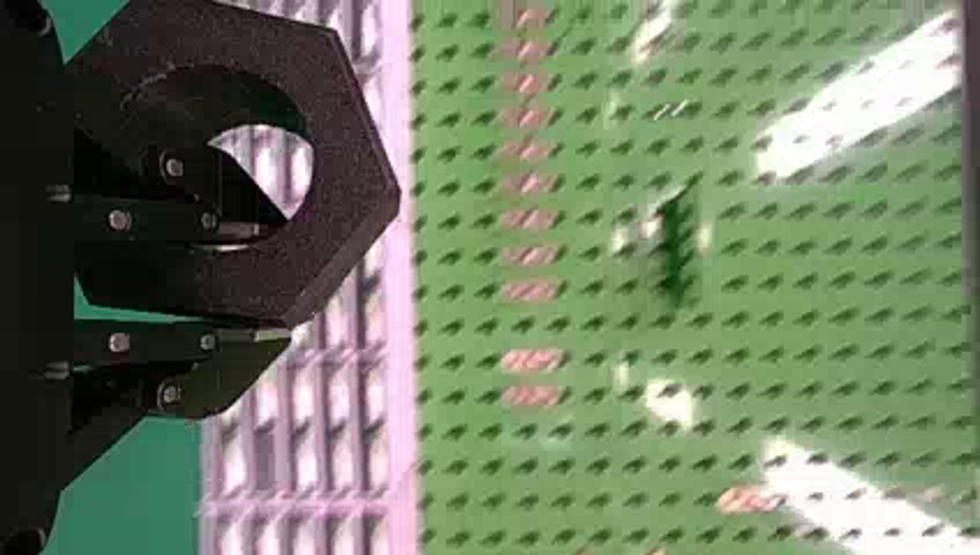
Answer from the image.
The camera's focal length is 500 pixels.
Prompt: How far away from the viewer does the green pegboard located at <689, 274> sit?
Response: It's 25.7 inches away.

